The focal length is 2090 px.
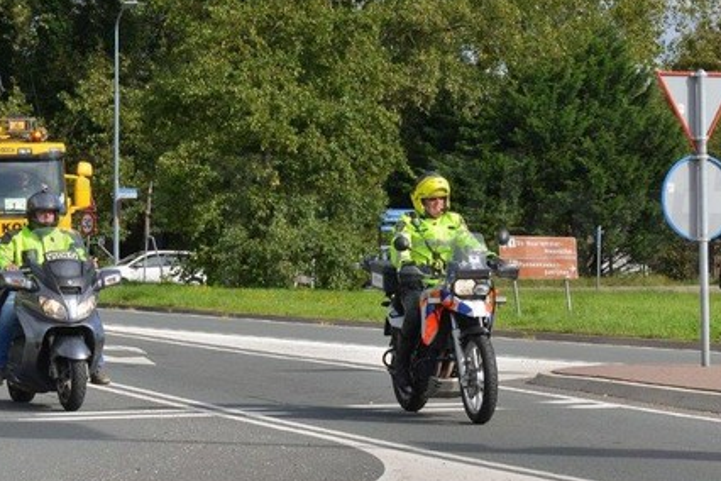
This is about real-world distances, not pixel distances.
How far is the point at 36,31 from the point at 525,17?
13.9 m

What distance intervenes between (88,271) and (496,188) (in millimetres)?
46497

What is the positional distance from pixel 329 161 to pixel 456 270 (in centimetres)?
3437

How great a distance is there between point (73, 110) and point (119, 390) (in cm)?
3910

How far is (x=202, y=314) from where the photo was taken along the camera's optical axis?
126 ft

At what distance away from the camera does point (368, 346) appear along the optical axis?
26.3 meters

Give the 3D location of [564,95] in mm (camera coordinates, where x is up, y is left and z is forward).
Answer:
(4314, -6079, 62409)

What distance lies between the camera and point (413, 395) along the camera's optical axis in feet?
52.3

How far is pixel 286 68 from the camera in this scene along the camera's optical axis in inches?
1936

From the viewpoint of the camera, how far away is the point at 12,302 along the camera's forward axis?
55.0 ft

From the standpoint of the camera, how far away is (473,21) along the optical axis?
57.2 meters

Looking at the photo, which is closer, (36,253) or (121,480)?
(121,480)

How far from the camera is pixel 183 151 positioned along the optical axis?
48050mm

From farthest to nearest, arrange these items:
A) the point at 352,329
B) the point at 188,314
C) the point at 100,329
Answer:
the point at 188,314
the point at 352,329
the point at 100,329

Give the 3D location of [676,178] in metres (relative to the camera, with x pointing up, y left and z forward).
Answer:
(0.57, -2.93, 19.47)

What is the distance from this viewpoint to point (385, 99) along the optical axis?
56.4m

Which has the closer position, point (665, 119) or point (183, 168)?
point (183, 168)

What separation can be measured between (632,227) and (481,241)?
157ft

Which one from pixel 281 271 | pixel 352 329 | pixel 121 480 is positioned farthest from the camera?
pixel 281 271

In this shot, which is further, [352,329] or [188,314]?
[188,314]

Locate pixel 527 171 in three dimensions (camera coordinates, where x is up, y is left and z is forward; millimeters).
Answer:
(2028, -4932, 61932)

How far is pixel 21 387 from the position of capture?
16.9 meters

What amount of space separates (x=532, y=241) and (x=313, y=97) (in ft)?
46.8
